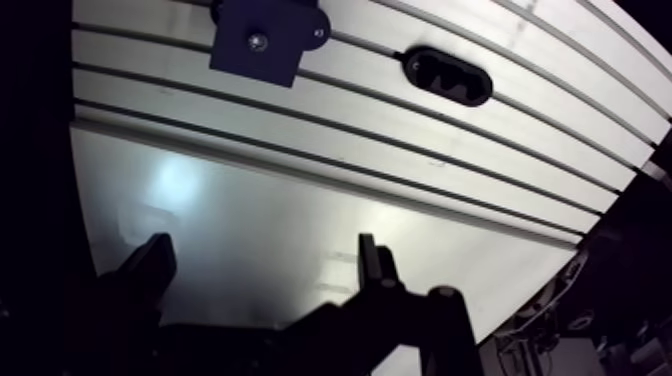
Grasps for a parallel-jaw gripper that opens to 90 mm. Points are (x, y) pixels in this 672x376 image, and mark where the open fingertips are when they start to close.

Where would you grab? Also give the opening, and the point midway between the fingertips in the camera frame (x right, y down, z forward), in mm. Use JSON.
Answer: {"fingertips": [[447, 105], [470, 54]], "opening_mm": 64, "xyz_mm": [132, -123, 373]}

